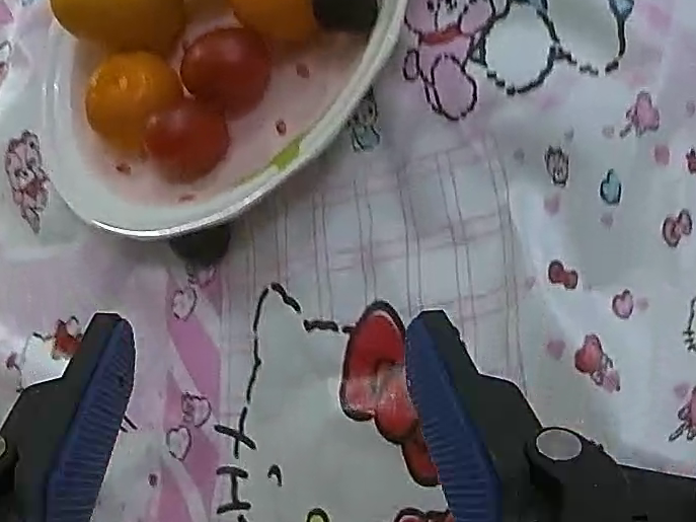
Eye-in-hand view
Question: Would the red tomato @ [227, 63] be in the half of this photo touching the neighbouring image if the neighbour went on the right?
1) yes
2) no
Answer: 2) no

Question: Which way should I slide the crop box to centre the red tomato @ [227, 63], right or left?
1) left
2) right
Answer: 1) left

